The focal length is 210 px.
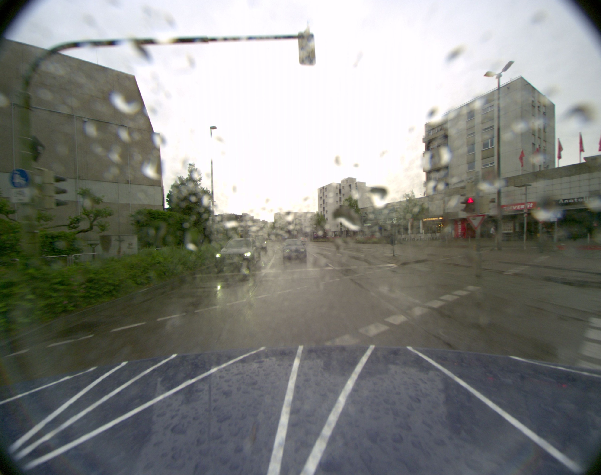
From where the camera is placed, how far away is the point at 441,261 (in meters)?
11.8

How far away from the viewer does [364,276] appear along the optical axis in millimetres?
8534

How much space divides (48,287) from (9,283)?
56 centimetres

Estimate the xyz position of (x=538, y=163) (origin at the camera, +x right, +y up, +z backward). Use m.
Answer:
(39.09, 12.50, -34.75)

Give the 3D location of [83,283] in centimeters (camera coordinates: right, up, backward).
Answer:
(-516, -103, -499)

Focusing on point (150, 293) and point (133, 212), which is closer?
point (150, 293)

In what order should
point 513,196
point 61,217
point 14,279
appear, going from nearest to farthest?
1. point 14,279
2. point 61,217
3. point 513,196

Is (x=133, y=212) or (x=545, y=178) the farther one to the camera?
(x=545, y=178)

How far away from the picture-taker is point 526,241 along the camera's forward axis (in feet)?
72.5

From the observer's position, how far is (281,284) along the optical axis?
7.61m

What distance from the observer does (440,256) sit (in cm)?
1397

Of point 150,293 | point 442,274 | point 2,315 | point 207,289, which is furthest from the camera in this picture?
point 442,274

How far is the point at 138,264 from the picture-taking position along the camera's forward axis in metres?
7.22

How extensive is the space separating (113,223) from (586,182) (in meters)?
44.2

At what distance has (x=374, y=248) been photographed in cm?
2196

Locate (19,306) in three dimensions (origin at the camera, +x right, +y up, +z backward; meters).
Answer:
(-5.07, -1.19, -3.79)

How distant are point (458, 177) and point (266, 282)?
145 feet

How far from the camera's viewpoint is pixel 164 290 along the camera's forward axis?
288 inches

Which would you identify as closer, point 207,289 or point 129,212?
point 207,289

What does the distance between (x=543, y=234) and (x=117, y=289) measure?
136 feet

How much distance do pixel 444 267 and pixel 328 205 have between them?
68.7 meters

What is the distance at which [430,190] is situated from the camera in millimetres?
43114

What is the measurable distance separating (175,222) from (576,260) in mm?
25802
